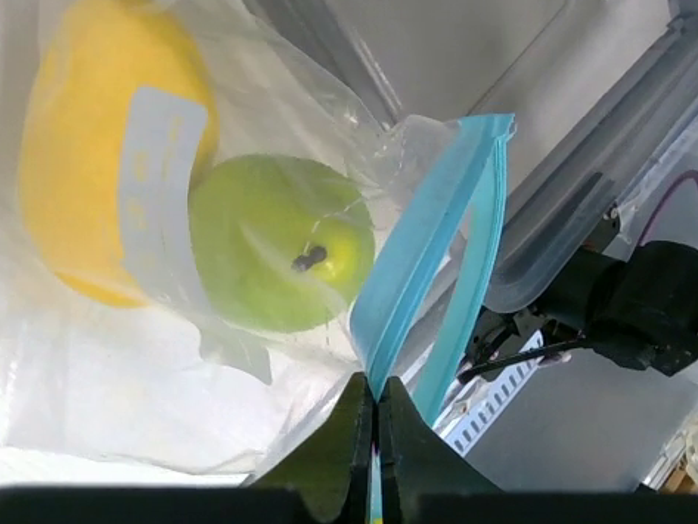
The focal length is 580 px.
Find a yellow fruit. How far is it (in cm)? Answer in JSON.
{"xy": [117, 43], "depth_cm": 22.9}
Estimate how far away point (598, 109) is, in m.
0.467
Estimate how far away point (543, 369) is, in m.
0.546
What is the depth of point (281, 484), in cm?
7.6
